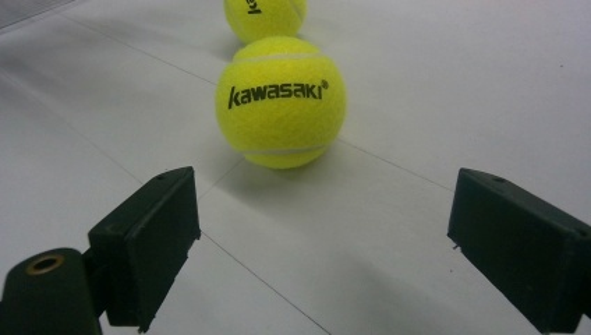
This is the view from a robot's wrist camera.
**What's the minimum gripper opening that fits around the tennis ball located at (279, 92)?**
It measures about 61 millimeters.

